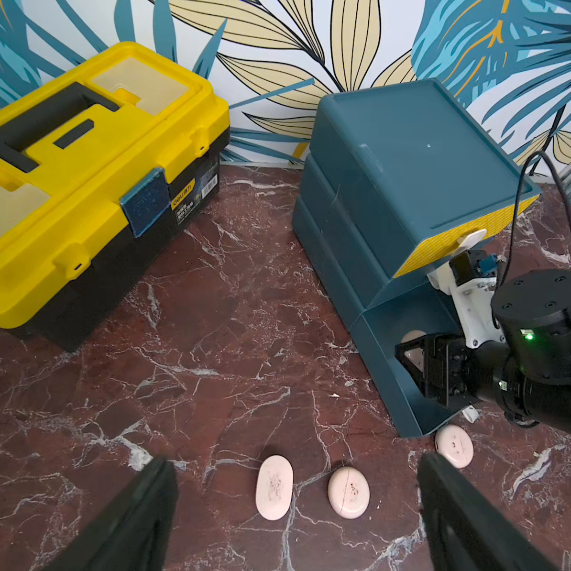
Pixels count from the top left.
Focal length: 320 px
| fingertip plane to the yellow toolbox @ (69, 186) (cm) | 25.6 |
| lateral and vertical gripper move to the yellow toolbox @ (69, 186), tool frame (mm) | 220 to the left, then 28 up |
